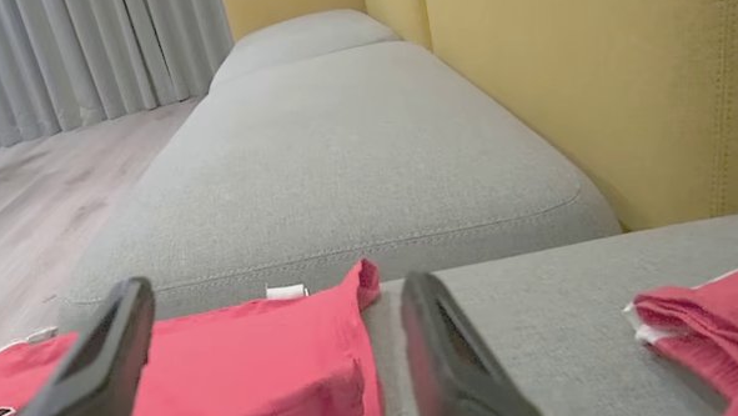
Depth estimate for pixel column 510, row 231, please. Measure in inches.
Approximately 21.9 in
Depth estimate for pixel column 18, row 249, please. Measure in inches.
Approximately 67.6 in
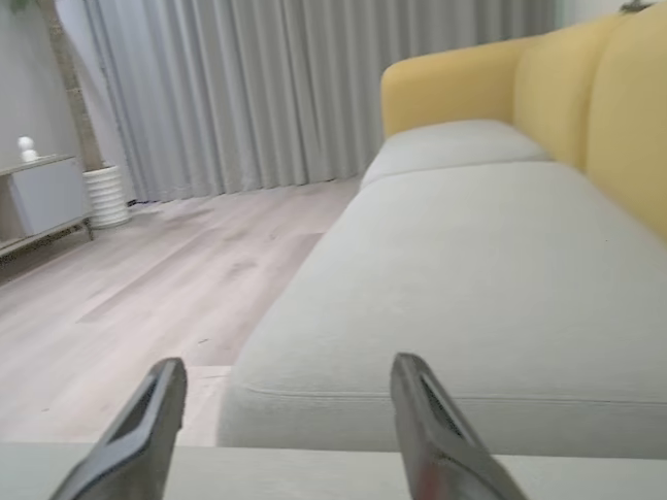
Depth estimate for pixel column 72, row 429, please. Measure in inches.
Approximately 40.9 in
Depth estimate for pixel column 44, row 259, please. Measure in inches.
Approximately 103.1 in
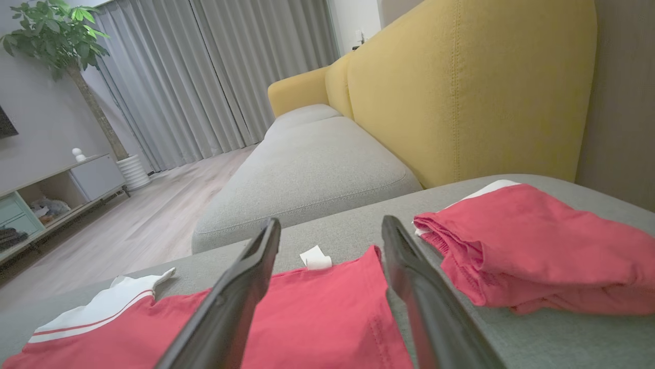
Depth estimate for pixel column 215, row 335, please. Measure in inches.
Approximately 2.4 in
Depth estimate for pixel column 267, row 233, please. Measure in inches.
Approximately 3.9 in
